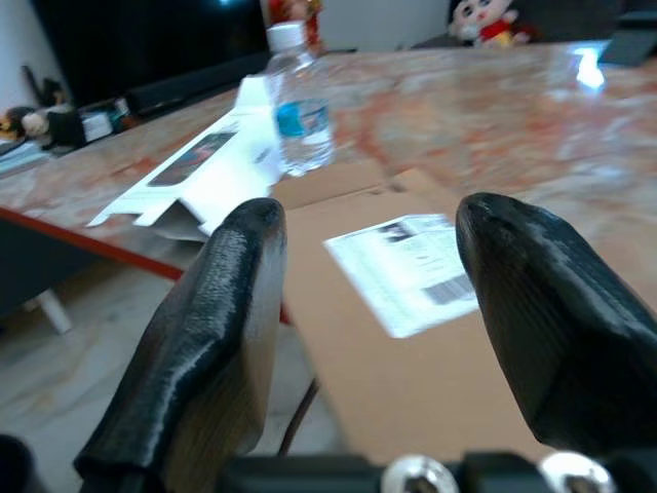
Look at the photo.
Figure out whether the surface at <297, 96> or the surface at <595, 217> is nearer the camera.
surface at <595, 217>

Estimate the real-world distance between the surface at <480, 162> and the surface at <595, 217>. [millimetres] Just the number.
124

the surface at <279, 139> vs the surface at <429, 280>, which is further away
surface at <279, 139>

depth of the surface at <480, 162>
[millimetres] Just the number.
395

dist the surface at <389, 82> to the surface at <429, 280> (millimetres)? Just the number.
574

